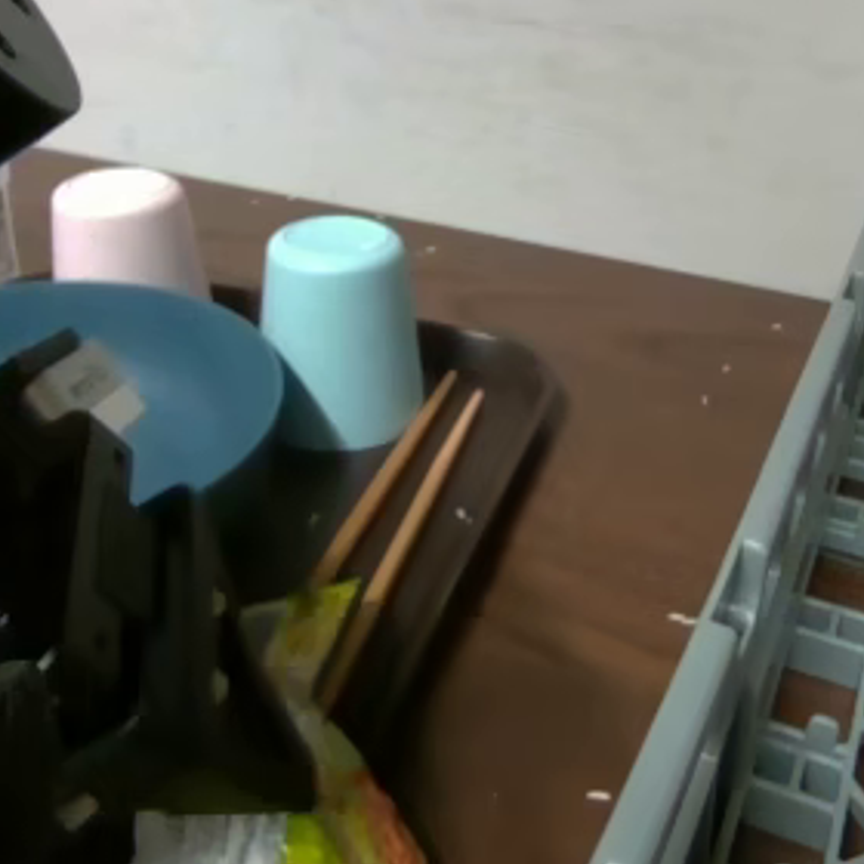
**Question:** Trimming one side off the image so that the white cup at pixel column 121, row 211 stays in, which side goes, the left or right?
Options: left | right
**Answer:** right

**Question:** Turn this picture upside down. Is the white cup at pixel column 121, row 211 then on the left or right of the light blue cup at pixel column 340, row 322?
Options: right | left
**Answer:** right

